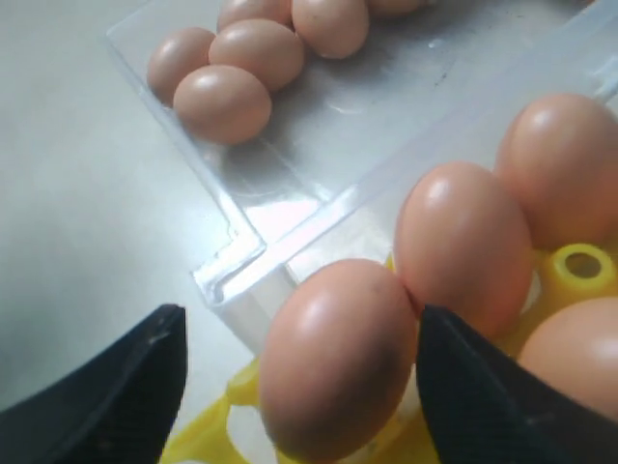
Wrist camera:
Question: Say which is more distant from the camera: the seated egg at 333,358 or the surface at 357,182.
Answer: surface at 357,182

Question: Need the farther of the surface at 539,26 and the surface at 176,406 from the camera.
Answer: surface at 539,26

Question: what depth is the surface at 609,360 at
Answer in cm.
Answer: 10.5

